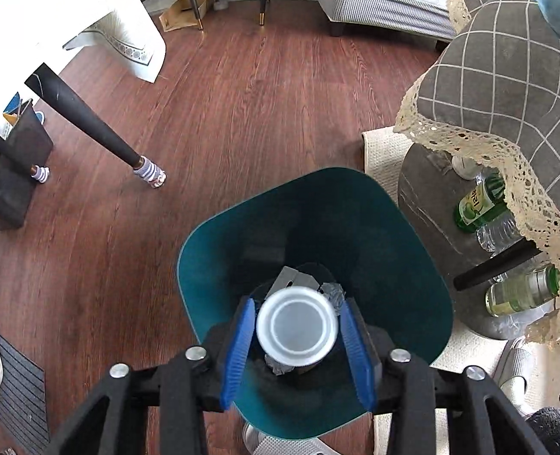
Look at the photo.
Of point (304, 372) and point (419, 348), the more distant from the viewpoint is point (304, 372).
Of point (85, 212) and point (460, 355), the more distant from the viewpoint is point (85, 212).
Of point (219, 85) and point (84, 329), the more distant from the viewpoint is point (219, 85).
